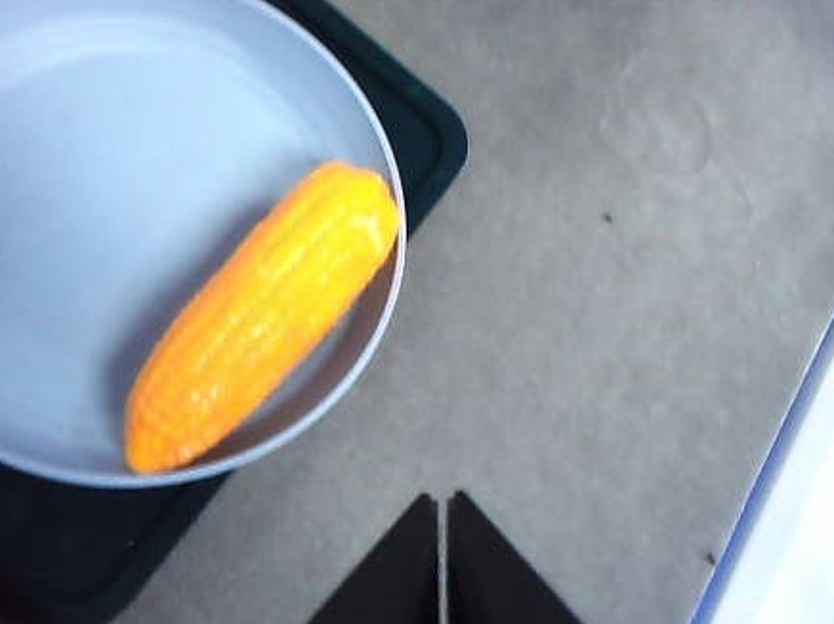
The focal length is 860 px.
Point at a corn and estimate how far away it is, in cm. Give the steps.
Position in the image: (304, 264)
Edge pixels: (128, 464), (380, 178)
Span in pixels = √((380 − 128)² + (464 − 178)²) = 381 px
True span ≈ 14.0 cm
Depth = focal length × true span / span in pixels = 860 × 14.0 / 381 = 31.6 cm
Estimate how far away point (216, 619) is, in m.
0.328
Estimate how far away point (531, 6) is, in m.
0.447
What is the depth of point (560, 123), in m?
0.435
